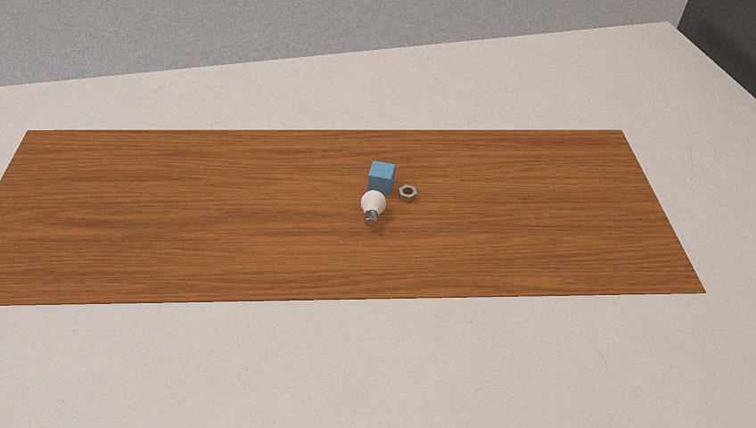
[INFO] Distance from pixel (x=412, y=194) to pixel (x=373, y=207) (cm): 4.8
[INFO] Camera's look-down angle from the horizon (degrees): 45
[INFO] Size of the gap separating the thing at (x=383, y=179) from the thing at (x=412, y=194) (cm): 0.7
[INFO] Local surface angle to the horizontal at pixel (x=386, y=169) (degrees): 0
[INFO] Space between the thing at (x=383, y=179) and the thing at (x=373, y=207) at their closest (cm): 1.4
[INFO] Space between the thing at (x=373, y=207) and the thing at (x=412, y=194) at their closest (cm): 1.9
